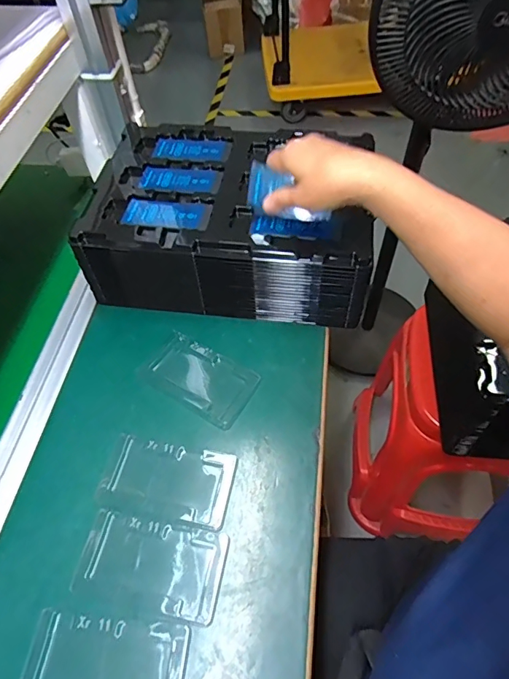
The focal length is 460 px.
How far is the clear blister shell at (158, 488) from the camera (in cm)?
46.2
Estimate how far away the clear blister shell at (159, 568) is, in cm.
41.9
